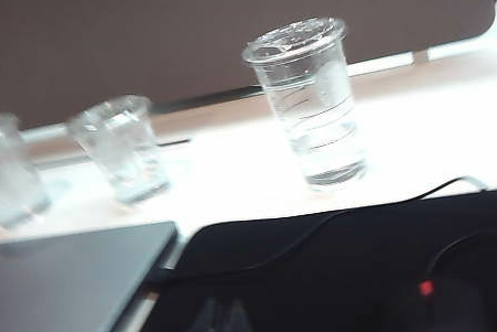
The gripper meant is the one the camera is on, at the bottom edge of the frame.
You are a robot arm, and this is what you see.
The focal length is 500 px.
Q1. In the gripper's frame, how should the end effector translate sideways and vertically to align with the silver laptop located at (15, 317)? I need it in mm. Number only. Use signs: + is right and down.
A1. -211, 275

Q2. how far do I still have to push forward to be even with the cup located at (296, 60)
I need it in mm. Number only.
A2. 321

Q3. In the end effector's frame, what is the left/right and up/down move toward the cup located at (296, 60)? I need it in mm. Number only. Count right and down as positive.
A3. 22, 87

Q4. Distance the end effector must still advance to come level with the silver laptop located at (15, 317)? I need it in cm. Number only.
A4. 21.1

